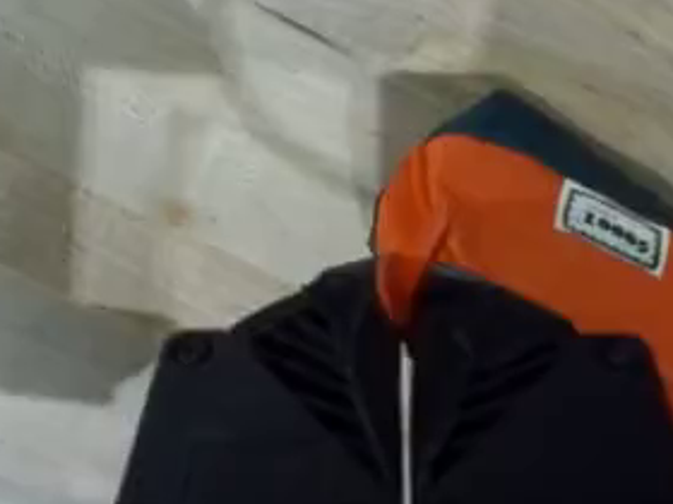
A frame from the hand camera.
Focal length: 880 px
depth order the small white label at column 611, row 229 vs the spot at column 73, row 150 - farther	the spot at column 73, row 150
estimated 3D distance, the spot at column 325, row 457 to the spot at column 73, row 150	21 centimetres
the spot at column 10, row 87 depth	32 centimetres
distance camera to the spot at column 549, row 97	29 centimetres
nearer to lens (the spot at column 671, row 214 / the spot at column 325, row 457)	the spot at column 325, row 457
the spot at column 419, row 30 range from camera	29 centimetres
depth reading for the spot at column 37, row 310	36 centimetres
